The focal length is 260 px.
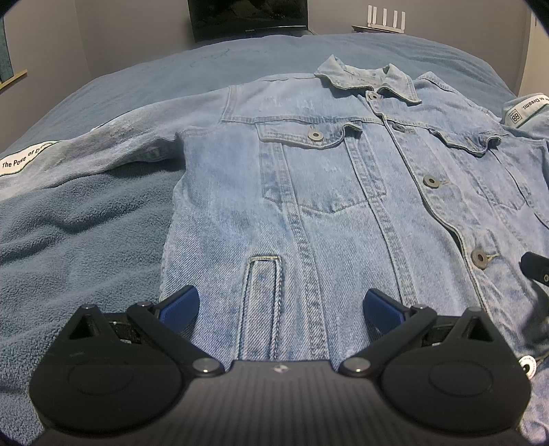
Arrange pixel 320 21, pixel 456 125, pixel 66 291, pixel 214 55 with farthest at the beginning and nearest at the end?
pixel 320 21, pixel 214 55, pixel 456 125, pixel 66 291

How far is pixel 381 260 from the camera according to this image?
165 mm

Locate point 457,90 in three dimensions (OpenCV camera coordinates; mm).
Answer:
(412, -315, 405)

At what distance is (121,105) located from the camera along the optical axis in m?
0.396

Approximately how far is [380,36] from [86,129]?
99.1cm

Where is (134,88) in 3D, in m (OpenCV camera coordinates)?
(-0.334, -0.329, 0.464)

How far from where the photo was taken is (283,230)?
18.3 centimetres

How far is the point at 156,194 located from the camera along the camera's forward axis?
211 mm

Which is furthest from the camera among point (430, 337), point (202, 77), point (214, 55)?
point (214, 55)

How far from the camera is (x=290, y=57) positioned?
53.0cm

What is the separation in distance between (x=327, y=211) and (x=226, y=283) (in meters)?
0.095

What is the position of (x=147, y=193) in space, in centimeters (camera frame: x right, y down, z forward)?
(-11.6, -3.1, 20.7)

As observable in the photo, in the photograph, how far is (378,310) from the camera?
0.117 meters

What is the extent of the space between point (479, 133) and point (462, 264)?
11.12 inches

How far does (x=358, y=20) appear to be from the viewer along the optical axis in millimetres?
1252

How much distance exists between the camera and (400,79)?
38.5 centimetres

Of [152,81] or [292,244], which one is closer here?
[292,244]

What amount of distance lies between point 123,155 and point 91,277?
0.122 meters

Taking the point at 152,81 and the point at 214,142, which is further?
the point at 152,81

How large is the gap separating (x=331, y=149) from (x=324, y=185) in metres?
0.060

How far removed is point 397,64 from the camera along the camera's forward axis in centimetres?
50.2

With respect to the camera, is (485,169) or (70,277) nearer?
(70,277)

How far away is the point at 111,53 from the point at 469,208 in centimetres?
235.6
